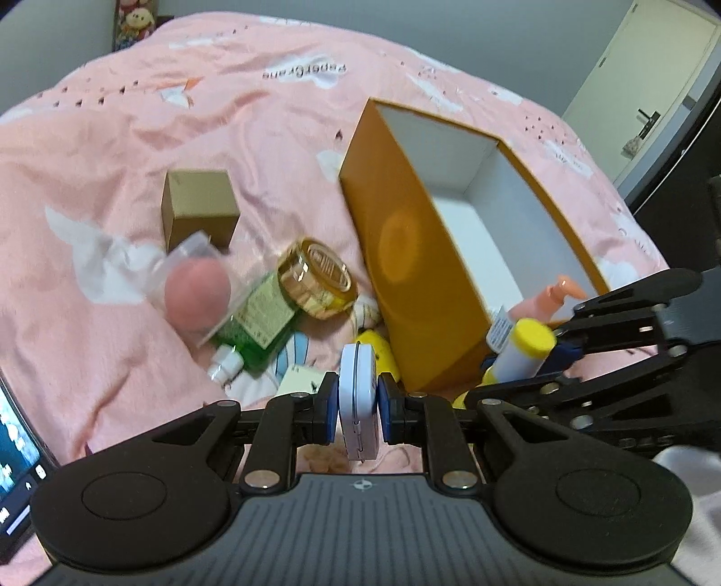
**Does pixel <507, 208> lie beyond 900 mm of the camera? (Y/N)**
N

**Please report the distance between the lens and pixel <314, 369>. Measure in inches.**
around 10.3 in

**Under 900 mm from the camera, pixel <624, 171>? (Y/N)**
N

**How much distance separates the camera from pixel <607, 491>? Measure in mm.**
around 45 mm

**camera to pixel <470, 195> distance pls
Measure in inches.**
around 18.8 in

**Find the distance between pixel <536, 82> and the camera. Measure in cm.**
around 184.9 cm

